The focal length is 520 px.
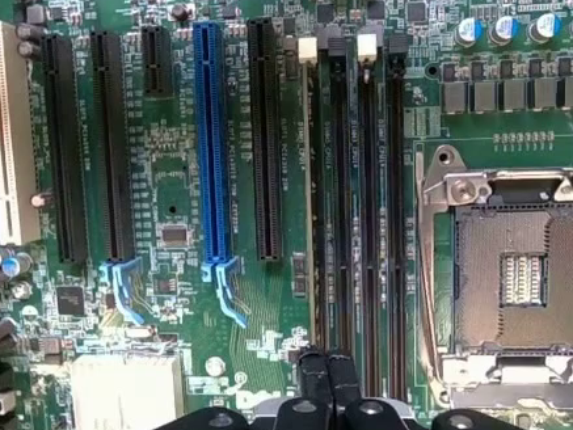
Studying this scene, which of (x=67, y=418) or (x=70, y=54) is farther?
(x=67, y=418)

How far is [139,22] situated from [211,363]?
0.140 meters

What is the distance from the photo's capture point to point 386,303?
0.657 feet

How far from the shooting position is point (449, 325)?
7.83 inches

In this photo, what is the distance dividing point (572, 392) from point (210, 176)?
15.8 cm

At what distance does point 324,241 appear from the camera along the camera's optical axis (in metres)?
0.200

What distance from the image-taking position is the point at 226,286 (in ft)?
0.636

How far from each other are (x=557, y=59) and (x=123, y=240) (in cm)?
17.6

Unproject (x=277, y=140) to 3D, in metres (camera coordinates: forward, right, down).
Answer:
(0.196, -0.004, -0.028)

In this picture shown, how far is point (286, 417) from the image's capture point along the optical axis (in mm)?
104

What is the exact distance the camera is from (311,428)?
9.9 cm

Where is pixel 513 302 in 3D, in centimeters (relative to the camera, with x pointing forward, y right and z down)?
(19.6, 8.6, 3.3)

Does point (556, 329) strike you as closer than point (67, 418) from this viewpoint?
Yes

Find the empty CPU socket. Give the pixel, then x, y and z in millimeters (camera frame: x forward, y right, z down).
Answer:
(525,268), at (194, 90, 20)

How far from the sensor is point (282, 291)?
0.206 metres

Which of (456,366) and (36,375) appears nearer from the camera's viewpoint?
(456,366)

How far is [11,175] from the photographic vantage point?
19.7 centimetres

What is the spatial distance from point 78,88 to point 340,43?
10.6 cm
